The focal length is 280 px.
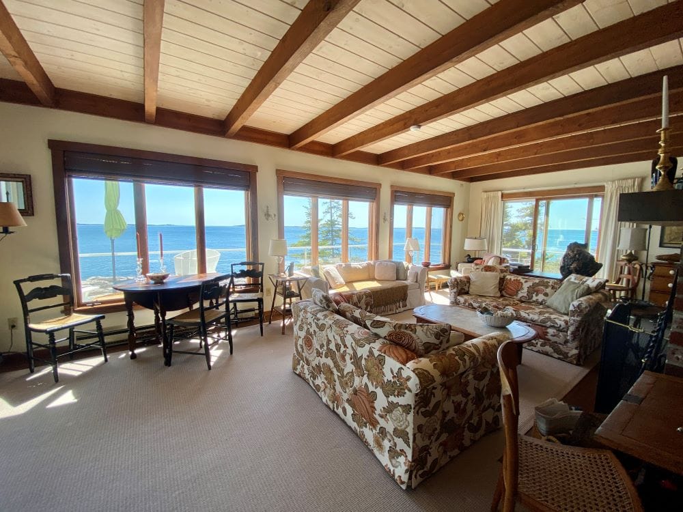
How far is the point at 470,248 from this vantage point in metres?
6.31

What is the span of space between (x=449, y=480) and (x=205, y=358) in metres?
2.47

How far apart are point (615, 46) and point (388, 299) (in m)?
3.54

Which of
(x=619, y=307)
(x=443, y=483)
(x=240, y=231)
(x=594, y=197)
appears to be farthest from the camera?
(x=594, y=197)

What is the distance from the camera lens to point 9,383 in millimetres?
2479

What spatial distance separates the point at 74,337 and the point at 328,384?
288 centimetres

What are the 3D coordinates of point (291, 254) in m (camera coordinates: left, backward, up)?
(0.86, -4.86, 0.02)

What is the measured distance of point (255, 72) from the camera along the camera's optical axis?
246 cm

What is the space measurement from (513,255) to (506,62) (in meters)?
5.24

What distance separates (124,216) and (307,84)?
8.74 ft

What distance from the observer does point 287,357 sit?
3.05 m

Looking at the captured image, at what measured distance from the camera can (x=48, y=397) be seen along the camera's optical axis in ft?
7.52

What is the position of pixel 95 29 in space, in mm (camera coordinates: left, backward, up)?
(1692, -1932, 1564)

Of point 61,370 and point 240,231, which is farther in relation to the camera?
point 240,231

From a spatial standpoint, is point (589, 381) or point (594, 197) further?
point (594, 197)

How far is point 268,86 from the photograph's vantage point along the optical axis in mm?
2297

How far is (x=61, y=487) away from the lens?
1.52 meters

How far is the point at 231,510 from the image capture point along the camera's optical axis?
1.41 m

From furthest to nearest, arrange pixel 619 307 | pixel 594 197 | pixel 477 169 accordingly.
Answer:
pixel 477 169, pixel 594 197, pixel 619 307

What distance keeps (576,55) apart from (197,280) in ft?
12.8

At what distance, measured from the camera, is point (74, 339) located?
9.65 ft

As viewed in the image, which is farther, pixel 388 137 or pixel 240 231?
pixel 240 231

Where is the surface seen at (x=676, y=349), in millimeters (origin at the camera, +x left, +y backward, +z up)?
(-1549, -1297, -431)
